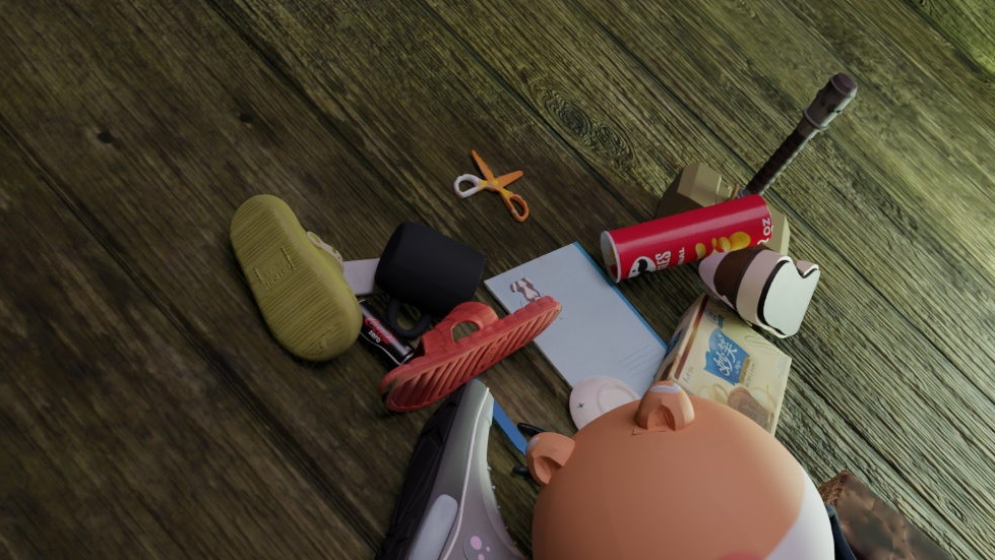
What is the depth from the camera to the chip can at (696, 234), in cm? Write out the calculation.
Edge pixels: (602, 260), (772, 217)
Actual size parallel to the image plane ≈ 23.3 cm
Apparent size = √((772 - 602)² + (260 - 217)²) = 175 px
Focal length ≈ 930 px
Depth = focal length · actual size / apparent size = 930 · 23.3 / 175 = 123.8 cm
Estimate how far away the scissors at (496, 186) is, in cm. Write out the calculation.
Edge pixels: (454, 180), (529, 213)
Actual size parallel to the image plane ≈ 10.8 cm
Apparent size = √((529 - 454)² + (213 - 180)²) = 82 px
Depth = focal length · actual size / apparent size = 930 · 10.8 / 82 = 122.5 cm
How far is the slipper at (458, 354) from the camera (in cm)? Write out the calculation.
Edge pixels: (383, 402), (549, 295)
Actual size parallel to the image plane ≈ 20.7 cm
Apparent size = √((549 - 383)² + (402 - 295)²) = 197 px
Depth = focal length · actual size / apparent size = 930 · 20.7 / 197 = 97.7 cm
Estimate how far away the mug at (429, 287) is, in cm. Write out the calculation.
Edge pixels: (448, 236), (398, 336)
Actual size parallel to the image plane ≈ 12.1 cm
Apparent size = √((448 - 398)² + (336 - 236)²) = 112 px
Depth = focal length · actual size / apparent size = 930 · 12.1 / 112 = 100.5 cm
